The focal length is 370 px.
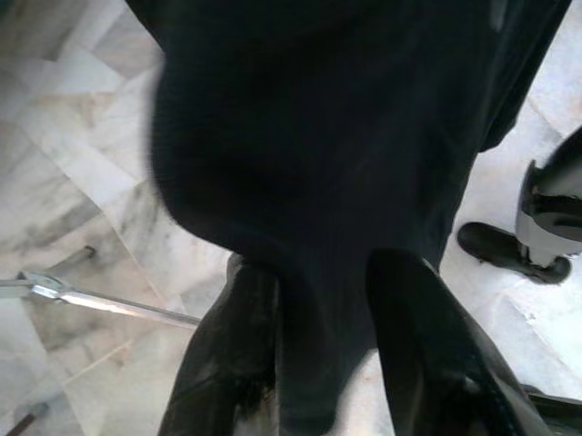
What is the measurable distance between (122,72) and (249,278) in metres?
1.19

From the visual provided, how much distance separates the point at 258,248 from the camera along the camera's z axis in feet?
0.24

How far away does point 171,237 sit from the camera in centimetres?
90.2

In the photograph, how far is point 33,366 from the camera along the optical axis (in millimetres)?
896

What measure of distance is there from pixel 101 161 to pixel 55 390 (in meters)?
0.58

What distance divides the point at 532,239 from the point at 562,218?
75 mm

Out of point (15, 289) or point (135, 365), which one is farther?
point (135, 365)

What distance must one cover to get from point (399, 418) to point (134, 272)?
933 millimetres

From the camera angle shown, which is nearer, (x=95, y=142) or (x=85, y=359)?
(x=85, y=359)

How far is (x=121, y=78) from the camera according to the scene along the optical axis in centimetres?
105.8

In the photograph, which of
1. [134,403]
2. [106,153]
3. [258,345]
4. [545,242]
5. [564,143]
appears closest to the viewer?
[258,345]

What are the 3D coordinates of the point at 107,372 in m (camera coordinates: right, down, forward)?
(-0.439, 0.355, 0.852)

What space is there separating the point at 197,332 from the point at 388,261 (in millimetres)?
42

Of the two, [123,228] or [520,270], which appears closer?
[520,270]

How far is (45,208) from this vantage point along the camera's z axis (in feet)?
3.30

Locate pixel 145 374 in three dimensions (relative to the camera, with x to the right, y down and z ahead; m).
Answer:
(-0.344, 0.350, 0.832)

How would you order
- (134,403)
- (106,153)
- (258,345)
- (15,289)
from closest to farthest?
(258,345), (15,289), (134,403), (106,153)

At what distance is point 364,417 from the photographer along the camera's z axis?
0.70m

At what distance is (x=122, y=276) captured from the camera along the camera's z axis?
0.90 meters

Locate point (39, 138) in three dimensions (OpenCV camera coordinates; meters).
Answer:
(-0.756, -0.240, 1.073)

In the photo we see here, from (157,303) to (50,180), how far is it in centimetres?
50.4

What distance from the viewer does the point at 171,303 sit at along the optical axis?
861 millimetres

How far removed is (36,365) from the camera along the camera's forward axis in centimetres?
89.5
